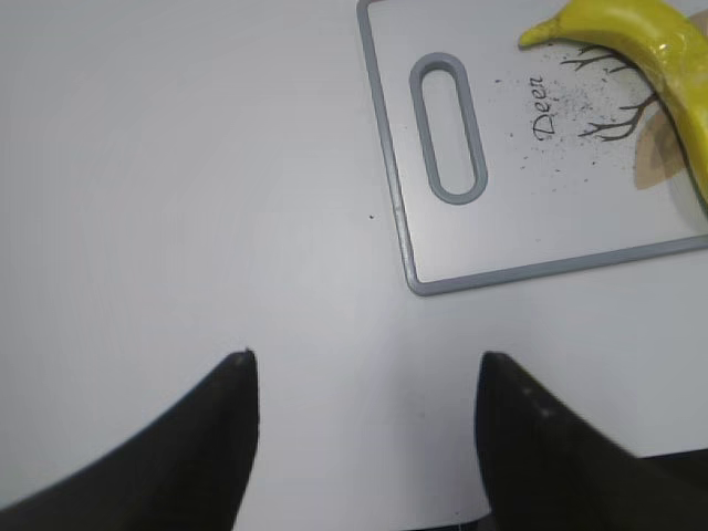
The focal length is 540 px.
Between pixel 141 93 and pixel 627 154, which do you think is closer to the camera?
pixel 627 154

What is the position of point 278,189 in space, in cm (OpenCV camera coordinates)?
(-5.7, -4.3, 39.1)

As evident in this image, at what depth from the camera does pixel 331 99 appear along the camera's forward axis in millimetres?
398

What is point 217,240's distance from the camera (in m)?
0.39

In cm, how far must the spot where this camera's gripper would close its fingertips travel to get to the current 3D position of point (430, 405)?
24.8

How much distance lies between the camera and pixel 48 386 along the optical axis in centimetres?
38.4

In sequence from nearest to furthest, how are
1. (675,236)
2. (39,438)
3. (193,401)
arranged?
(193,401) < (675,236) < (39,438)

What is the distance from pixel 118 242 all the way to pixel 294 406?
0.573 feet

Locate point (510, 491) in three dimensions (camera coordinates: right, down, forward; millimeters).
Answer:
(27, 43, 97)

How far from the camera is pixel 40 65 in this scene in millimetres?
430

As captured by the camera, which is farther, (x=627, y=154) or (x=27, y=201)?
(x=27, y=201)

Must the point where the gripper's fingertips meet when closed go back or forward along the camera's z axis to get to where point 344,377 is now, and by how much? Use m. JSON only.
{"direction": "forward", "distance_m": 0.243}

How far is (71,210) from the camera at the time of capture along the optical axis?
0.41 m

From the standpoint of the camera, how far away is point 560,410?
0.301 feet

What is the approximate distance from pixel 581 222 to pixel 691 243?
0.224 feet

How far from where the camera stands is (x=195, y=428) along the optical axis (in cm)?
8.5

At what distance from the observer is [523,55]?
0.38m

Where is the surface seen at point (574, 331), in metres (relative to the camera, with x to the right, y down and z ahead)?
(0.140, 0.053, 0.353)

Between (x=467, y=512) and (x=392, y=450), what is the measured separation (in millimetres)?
58

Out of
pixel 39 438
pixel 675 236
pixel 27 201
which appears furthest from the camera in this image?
pixel 27 201

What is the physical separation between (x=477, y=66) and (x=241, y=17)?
18.3 cm

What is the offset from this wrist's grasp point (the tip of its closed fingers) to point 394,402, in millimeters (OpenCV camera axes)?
(22, 68, 237)

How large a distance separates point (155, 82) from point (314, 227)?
6.68 inches

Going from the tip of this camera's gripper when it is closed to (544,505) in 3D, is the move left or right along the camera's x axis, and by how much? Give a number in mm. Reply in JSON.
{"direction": "right", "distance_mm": 26}

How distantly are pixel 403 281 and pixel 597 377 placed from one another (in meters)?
0.14

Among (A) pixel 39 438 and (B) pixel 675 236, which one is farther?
(A) pixel 39 438

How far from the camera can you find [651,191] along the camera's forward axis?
0.36 meters
